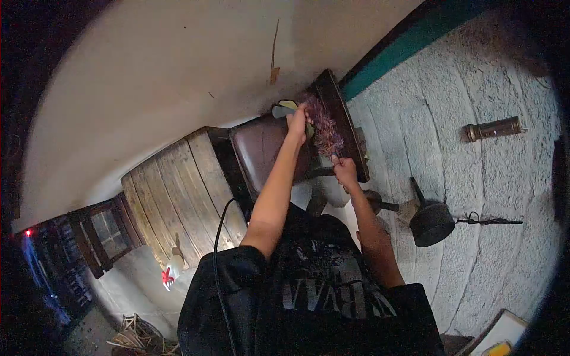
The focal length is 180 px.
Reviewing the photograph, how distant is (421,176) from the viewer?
57.2cm

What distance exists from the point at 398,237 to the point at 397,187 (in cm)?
30.9

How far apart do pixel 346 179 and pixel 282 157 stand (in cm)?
19.9

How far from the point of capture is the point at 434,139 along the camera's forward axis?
1.497 feet

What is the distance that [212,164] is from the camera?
0.74 m

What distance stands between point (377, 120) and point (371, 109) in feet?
0.21

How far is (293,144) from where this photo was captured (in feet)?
1.48

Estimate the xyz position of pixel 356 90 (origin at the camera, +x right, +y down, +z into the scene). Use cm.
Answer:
(33.9, -45.2, 78.6)

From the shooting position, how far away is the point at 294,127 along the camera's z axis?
1.516ft

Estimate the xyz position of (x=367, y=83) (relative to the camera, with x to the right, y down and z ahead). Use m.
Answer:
(0.356, -0.441, 0.679)

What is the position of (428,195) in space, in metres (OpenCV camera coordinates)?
(0.545, 0.058, 0.553)

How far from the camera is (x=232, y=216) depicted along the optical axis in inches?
31.05

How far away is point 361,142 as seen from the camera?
81.2 cm

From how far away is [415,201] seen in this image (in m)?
0.65

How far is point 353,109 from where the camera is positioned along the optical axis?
0.93 m
